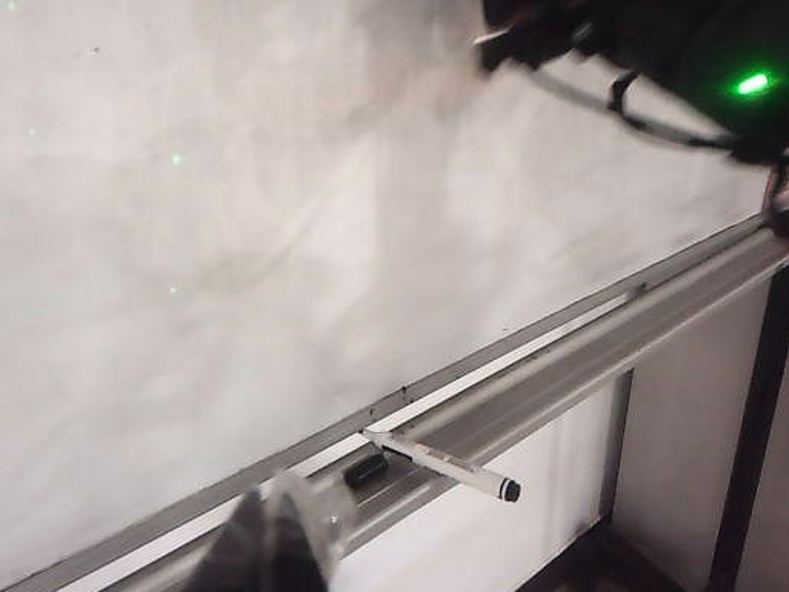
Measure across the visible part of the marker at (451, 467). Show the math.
Physical span ≈ 12.6 cm
Edges: (363, 430), (521, 496)
Apparent span = √((521 - 363)² + (496 - 430)²) = 171 px
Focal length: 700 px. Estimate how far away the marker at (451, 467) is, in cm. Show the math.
Depth = focal length · physical span / apparent span = 700 · 12.6 / 171 = 51.6 cm
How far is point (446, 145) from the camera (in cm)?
52.1
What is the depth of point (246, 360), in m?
0.463
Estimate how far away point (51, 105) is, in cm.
33.7
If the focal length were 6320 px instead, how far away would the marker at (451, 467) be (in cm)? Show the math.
Depth = focal length · physical span / apparent span = 6320 · 12.6 / 171 = 465.7 cm
